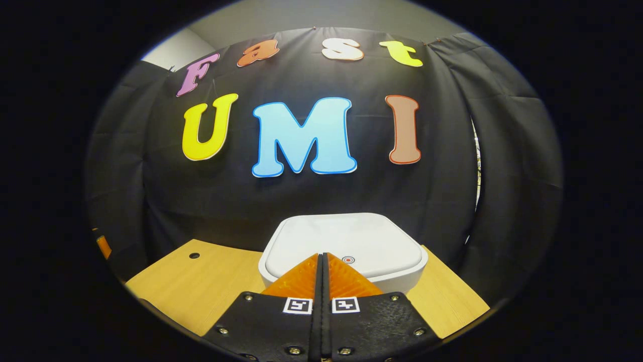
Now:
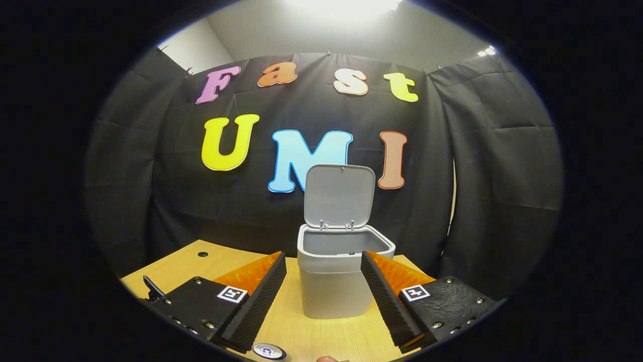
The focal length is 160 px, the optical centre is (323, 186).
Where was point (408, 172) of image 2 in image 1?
[424, 144]
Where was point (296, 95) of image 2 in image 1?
[279, 68]
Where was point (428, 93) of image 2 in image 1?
[432, 60]
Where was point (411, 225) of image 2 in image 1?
[432, 209]
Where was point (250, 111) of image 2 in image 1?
[228, 92]
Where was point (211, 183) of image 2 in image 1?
[194, 177]
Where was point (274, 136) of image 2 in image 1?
[255, 111]
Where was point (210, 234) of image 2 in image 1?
[202, 232]
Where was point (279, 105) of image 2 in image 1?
[260, 80]
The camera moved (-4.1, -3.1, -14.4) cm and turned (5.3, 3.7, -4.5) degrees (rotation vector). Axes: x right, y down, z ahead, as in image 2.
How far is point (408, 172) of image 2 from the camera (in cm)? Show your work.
Same point in image 1: (424, 144)
Lens distortion: too large to triangulate
Depth by eye ~ 71.3 cm
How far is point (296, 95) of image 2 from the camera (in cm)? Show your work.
Same point in image 1: (279, 68)
Lens distortion: too large to triangulate
Depth by eye ~ 64.9 cm
